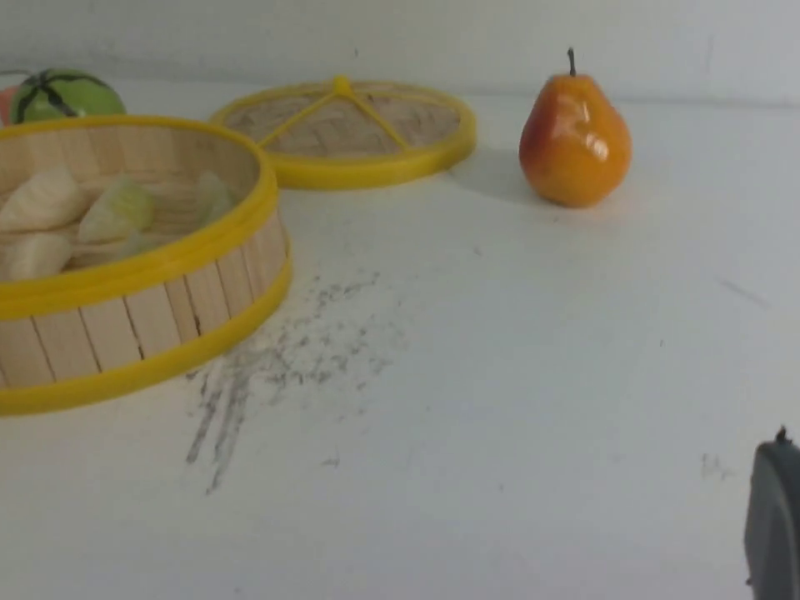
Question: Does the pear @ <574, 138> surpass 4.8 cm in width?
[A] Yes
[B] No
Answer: [A] Yes

